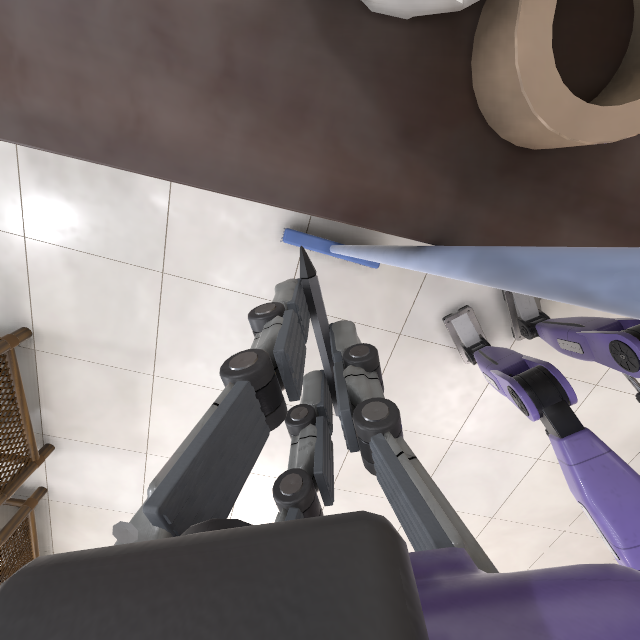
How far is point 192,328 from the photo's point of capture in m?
1.087

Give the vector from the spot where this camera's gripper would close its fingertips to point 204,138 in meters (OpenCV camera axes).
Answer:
(-0.079, -0.138, 0.057)

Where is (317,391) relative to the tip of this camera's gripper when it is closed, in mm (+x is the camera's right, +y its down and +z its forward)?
(-4, 16, 7)

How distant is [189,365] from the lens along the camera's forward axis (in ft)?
3.766

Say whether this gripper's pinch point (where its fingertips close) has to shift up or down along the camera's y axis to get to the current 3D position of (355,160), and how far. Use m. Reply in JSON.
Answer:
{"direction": "up", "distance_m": 0.127}

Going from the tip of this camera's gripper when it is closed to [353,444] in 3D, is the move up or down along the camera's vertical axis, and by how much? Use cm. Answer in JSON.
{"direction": "down", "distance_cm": 2.4}

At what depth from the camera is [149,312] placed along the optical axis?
1.060 meters

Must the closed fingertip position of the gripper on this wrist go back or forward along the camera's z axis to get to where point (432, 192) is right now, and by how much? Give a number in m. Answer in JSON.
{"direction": "forward", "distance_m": 0.073}

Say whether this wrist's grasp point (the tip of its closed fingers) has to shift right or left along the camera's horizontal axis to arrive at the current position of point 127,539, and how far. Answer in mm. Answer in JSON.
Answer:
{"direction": "left", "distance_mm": 20}

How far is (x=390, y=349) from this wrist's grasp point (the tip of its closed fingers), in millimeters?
1015

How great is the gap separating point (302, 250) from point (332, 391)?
0.257ft

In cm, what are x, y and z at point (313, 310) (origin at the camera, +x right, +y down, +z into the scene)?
(-0.3, -0.5, 15.3)

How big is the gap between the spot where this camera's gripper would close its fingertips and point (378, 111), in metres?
0.165

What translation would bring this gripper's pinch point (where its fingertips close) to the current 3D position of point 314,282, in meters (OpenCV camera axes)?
(-0.005, -0.037, -0.005)

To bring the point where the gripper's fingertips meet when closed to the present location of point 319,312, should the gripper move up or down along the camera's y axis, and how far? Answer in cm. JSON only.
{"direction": "up", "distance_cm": 2.3}

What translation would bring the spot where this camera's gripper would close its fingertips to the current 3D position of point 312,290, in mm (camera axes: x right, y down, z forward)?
(-6, -33, -4)

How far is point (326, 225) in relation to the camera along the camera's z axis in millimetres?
952

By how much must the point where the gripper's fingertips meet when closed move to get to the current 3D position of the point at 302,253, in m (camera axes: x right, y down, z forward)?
(-0.011, -0.049, -0.009)
